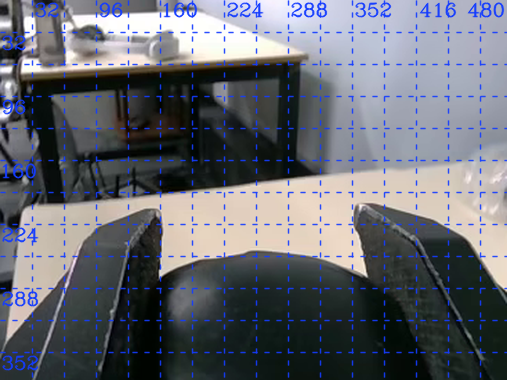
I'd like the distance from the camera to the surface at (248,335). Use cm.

7.0 centimeters.

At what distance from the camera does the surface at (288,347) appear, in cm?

6.9 centimeters.

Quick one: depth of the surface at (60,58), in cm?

148.1 centimeters.

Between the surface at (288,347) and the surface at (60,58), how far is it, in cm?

156.6 centimeters.

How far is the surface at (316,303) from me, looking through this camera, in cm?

7.6 centimeters.

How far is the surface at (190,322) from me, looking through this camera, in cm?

7.3 centimeters.

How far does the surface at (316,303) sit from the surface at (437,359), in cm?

1.7 centimeters.

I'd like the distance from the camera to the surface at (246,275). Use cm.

8.0 centimeters.

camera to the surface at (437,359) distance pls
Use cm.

6.9 centimeters.

